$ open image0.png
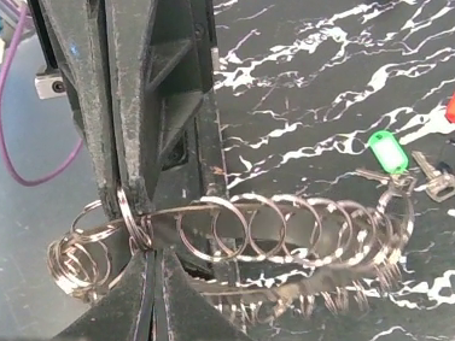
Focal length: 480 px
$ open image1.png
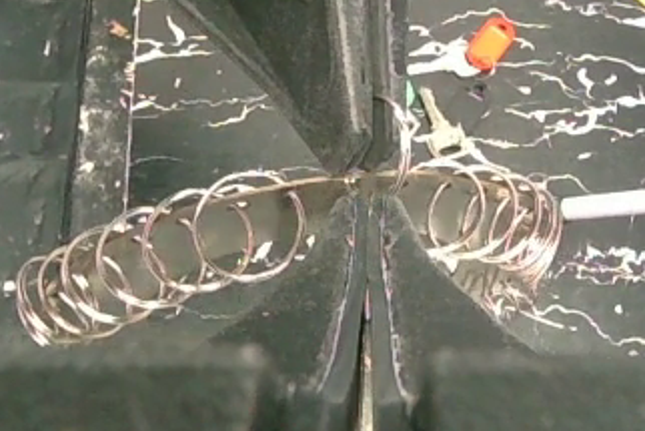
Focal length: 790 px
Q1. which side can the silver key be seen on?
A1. right

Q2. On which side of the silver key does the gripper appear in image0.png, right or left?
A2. left

